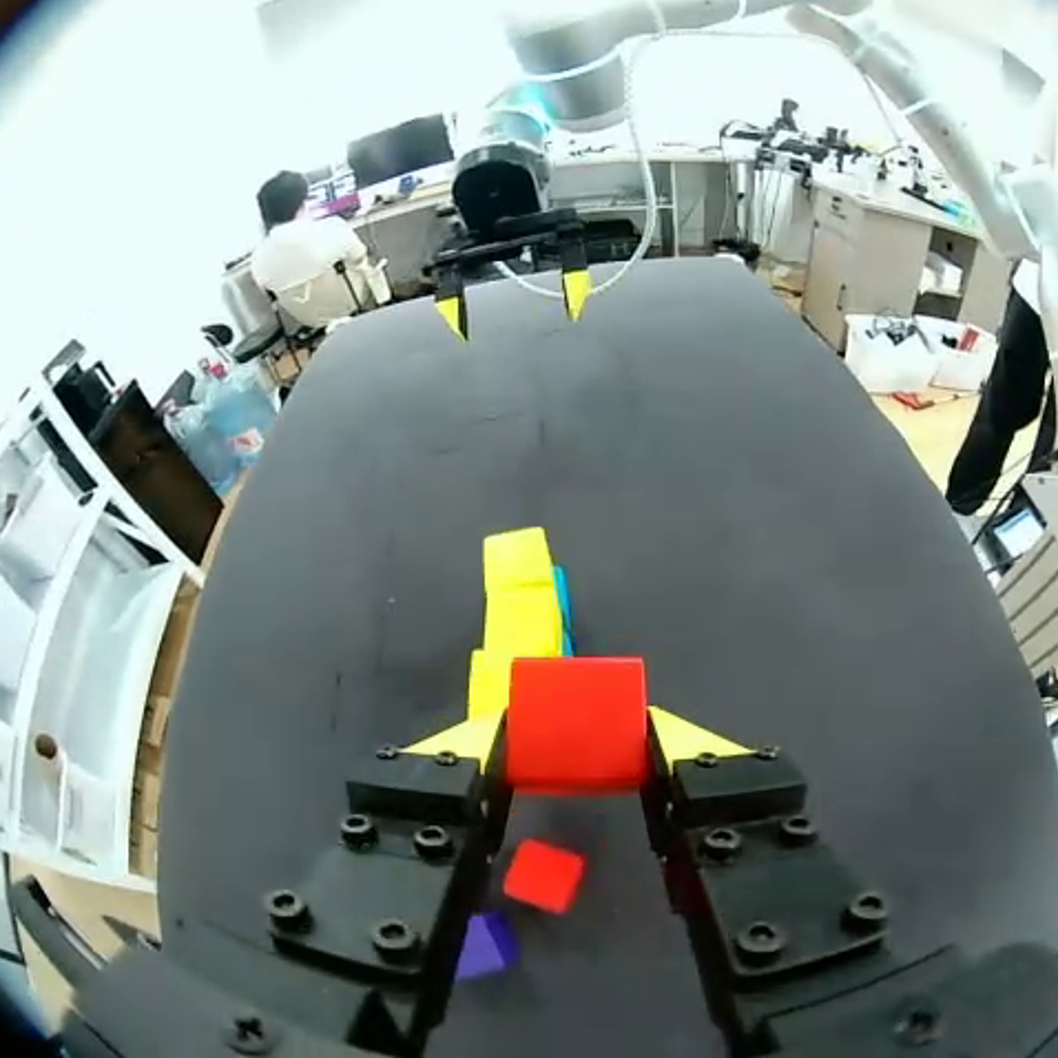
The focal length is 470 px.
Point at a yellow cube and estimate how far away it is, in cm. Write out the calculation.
Location: (516, 554)
Endpoints: (483, 565), (549, 555)
Size in the image = sqrt((549 - 483)**2 + (565 - 555)**2) = 67 px
Real size ~ 3.2 cm
Depth = focal length * real size / size in the image = 470 * 3.2 / 67 = 22.4 cm
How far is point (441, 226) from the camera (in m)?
2.212
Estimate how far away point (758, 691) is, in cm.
25.0
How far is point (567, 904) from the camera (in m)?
0.170
